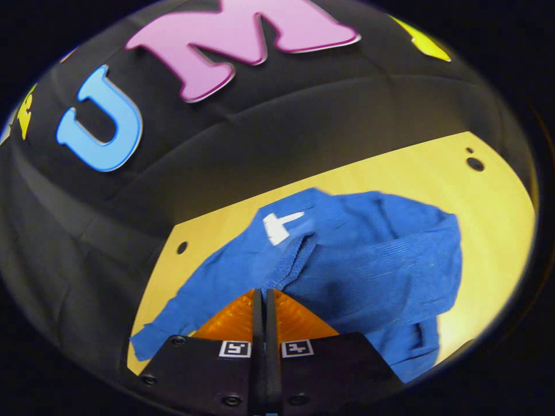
Please report the distance between the lens and the white label near (278, 225). Report lengths in millimeters.
=> 385
Which of the surface at (264, 193) or the surface at (276, 121) is the shorter distance from the camera?
=> surface at (276, 121)
Of the surface at (219, 230) and the surface at (348, 89), which one is farther from the camera?
=> surface at (219, 230)
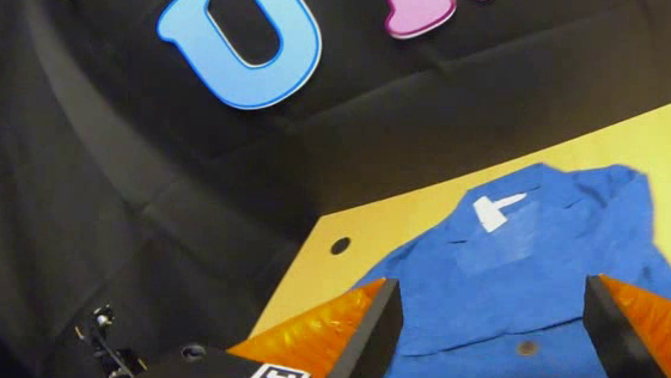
Please report the distance between the lens and the blue garment near (499, 354). Report lengths in millimeters.
=> 363
Which of the surface at (270, 193) or the surface at (361, 63) is the shorter distance from the camera?
=> surface at (361, 63)
Of the surface at (610, 37) and the surface at (311, 0), which one is farther from the camera?
=> surface at (311, 0)
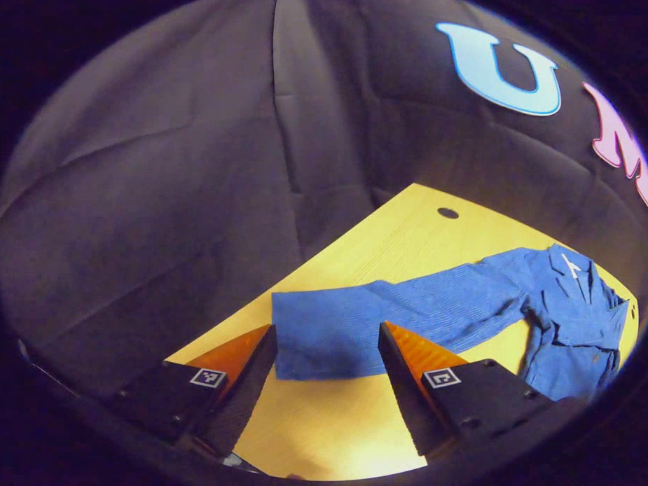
Please report the distance between the lens and the surface at (440, 329). Report lengths in millimeters.
=> 200
Which of the surface at (264, 344) or the surface at (381, 315) is the shorter distance from the camera?
=> surface at (264, 344)
Of the surface at (447, 356) and the surface at (508, 259), which one is farther from the camera?
=> surface at (508, 259)
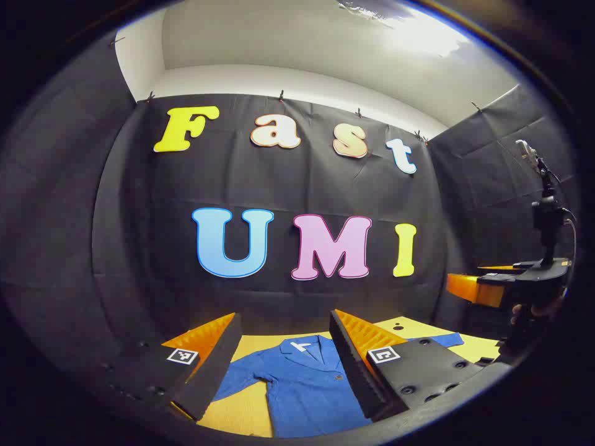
Please report the distance between the lens and the surface at (289, 202). Report lengths in millimeters.
=> 743
